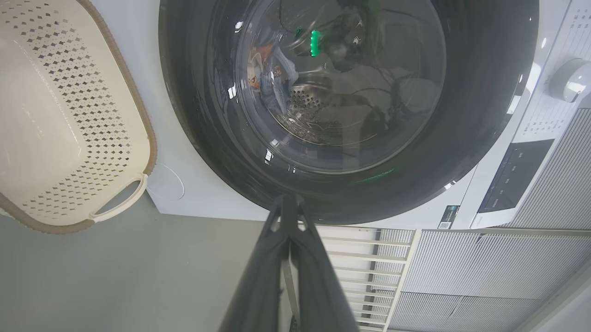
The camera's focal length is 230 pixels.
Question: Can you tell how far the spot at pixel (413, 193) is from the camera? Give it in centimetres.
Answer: 34 centimetres

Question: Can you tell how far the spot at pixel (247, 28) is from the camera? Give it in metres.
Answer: 0.30 metres

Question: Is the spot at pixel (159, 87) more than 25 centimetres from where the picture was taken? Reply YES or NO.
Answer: YES

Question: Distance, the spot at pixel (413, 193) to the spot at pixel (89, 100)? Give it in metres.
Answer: 0.53 metres

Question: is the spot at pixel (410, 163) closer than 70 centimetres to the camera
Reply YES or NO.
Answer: YES

